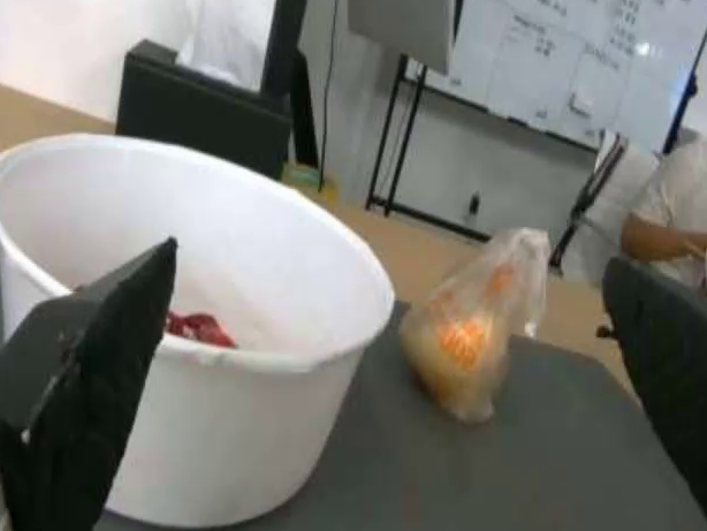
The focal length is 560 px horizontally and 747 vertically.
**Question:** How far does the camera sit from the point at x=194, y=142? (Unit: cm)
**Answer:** Roughly 67.4 cm from the viewpoint.

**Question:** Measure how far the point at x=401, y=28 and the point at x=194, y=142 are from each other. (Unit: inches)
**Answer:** That's roughly 53.1 in.

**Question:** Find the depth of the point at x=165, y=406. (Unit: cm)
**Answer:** The point at x=165, y=406 sits about 25.5 cm away.

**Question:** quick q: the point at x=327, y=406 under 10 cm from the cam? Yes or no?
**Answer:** no

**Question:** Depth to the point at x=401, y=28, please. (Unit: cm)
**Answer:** 188.2 cm from the camera.

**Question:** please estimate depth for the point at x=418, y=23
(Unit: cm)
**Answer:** Somewhere near 181.5 cm.

